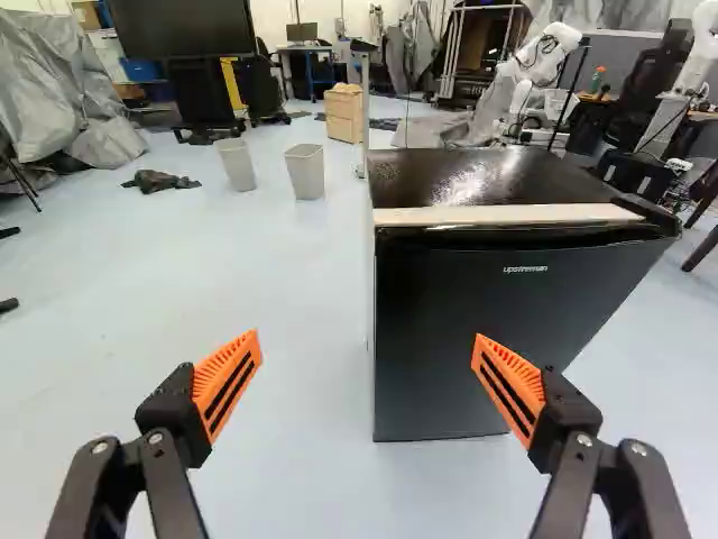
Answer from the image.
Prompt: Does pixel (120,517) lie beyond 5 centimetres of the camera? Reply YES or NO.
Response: YES.

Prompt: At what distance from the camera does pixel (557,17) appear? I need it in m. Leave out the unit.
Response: 2.692

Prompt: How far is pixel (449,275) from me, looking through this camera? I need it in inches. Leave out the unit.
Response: 17.1

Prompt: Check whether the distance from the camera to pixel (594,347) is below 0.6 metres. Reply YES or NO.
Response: NO.

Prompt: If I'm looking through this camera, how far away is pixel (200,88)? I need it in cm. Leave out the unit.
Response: 342.2

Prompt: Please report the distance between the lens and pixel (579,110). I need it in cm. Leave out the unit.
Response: 215.2

